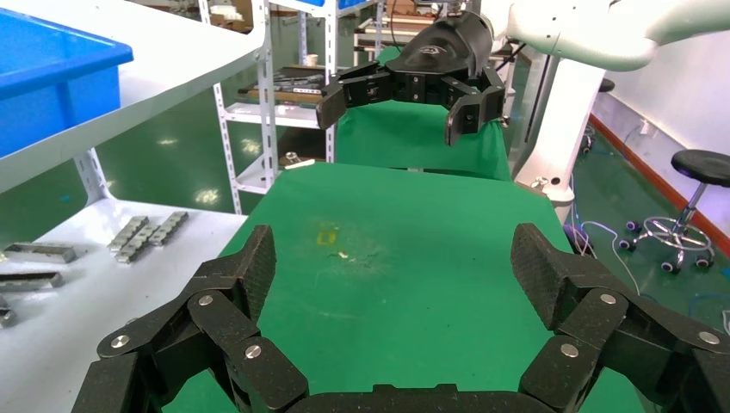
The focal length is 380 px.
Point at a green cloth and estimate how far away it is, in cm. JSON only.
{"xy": [388, 131], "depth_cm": 126.5}
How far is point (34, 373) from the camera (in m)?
0.517
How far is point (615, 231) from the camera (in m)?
2.008
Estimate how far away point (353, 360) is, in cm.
44.6
